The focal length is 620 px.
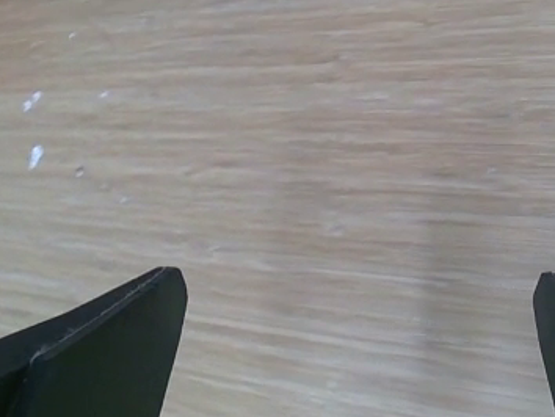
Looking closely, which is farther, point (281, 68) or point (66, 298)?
point (66, 298)

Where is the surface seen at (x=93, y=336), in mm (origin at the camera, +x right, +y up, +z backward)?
(-30, -21, -108)

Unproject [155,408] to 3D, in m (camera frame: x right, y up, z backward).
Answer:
(-0.026, -0.044, -0.138)

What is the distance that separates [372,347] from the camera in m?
0.306

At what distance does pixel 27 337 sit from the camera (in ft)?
0.346

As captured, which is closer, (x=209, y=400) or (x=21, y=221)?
(x=209, y=400)

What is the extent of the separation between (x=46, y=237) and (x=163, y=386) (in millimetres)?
324

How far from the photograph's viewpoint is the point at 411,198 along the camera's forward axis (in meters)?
0.307

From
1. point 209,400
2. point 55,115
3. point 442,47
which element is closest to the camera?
point 442,47

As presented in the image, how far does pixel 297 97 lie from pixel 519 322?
17.2 cm

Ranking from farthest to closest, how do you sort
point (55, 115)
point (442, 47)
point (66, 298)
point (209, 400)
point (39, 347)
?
point (55, 115) > point (66, 298) > point (209, 400) > point (442, 47) > point (39, 347)

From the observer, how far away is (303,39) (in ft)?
1.164

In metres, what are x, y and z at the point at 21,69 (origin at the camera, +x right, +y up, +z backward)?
(-0.186, 0.102, -0.481)

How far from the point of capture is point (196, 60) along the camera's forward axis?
39.4 cm

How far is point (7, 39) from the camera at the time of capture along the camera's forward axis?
0.495 m

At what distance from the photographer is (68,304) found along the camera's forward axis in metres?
0.420

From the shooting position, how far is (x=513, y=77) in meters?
0.287

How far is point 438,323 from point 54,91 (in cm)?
31.9

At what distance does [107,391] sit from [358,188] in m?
0.226

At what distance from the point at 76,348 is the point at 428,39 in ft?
0.864

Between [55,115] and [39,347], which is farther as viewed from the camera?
[55,115]

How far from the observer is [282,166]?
350 millimetres

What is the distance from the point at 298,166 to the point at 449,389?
143mm
